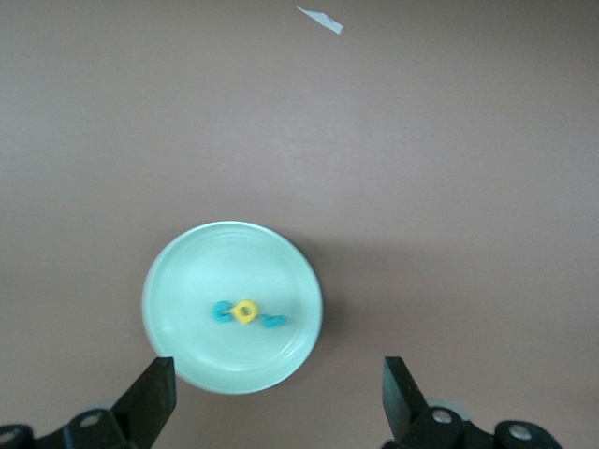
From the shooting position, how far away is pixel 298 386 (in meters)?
0.435

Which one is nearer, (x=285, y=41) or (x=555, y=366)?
(x=285, y=41)

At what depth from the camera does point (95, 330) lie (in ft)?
1.432

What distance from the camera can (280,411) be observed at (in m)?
0.439

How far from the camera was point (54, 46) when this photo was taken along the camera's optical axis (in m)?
0.404

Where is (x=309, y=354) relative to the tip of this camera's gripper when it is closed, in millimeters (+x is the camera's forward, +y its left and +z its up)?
(267, -19, -88)

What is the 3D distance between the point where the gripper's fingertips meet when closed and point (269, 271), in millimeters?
253

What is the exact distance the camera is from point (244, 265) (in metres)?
0.416

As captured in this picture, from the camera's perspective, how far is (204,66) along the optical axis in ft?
1.317

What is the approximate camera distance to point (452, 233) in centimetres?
41.1

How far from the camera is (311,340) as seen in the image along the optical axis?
0.403 metres

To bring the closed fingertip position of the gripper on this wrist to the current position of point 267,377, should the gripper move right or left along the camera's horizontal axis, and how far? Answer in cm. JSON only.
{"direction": "left", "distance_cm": 3.0}

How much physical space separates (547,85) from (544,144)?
63 millimetres

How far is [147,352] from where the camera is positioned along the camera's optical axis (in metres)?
0.437

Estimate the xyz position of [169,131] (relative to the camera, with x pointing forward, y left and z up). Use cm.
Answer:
(41.0, 15.0, 11.0)

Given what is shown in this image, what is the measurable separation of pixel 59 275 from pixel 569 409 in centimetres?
62.8

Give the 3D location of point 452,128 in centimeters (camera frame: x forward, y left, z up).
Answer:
(40.0, -16.6, 11.1)

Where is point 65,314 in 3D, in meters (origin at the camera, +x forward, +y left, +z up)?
(0.436, 0.287, -0.105)

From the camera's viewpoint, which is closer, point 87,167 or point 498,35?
point 498,35

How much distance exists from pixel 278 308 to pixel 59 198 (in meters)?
0.287

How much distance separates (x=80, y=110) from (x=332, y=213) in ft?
1.019

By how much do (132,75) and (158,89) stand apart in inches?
1.32

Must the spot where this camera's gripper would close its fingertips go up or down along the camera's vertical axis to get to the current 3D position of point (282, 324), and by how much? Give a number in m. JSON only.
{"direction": "down", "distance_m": 0.048}

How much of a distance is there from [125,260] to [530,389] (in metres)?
0.503

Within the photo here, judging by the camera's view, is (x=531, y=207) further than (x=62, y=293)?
No
